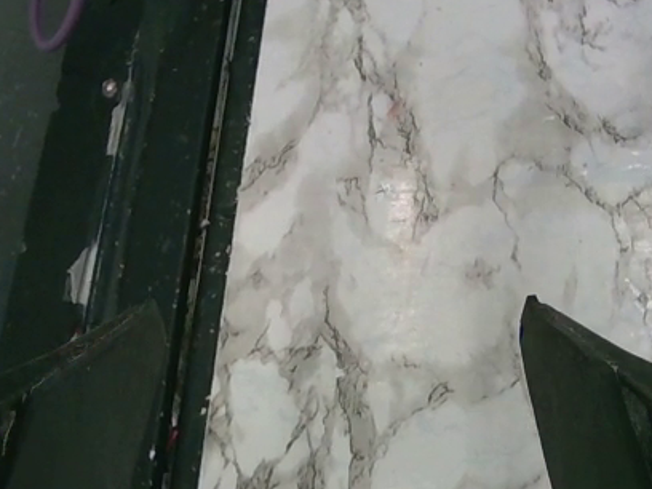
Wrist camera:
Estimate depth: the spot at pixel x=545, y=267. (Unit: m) About 0.291 m.
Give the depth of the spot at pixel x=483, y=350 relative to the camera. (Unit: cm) It's about 29.1 cm away.
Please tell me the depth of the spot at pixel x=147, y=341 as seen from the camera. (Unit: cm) Depth: 14.3 cm.
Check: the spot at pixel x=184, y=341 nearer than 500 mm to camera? yep
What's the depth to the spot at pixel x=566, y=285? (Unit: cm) I'd estimate 28.5 cm.
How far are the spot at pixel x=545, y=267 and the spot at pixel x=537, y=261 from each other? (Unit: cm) Best guess: 0.5 cm.
